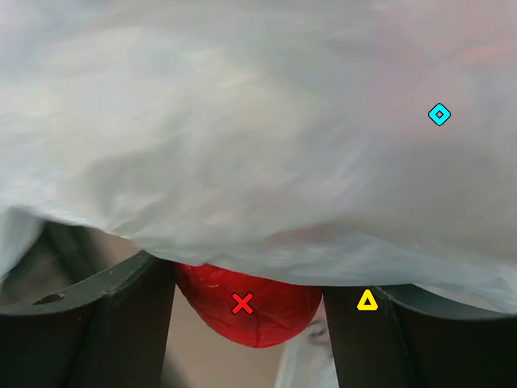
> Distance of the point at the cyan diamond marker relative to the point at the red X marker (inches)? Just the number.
6.1
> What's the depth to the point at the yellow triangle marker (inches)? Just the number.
3.4
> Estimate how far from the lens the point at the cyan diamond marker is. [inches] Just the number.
7.1
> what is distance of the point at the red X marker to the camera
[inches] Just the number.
4.4
